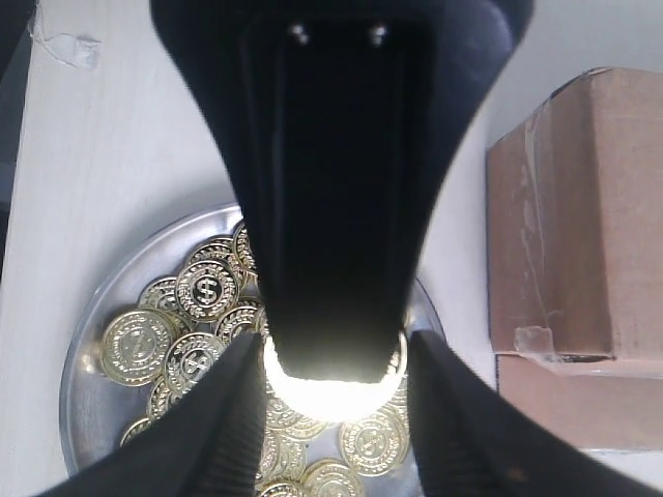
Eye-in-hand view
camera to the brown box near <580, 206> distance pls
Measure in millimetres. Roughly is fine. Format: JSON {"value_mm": 240}
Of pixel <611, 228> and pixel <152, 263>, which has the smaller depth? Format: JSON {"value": "pixel <611, 228>"}
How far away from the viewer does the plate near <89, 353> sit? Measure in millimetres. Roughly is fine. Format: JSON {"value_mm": 261}
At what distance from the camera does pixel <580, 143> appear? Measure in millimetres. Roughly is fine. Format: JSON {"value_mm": 245}
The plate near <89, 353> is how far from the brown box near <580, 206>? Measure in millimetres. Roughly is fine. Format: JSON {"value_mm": 250}
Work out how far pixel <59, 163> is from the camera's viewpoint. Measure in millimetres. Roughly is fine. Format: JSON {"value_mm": 287}
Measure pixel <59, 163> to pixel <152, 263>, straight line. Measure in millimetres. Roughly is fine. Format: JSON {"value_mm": 78}
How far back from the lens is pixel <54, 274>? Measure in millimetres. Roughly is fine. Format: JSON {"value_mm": 275}
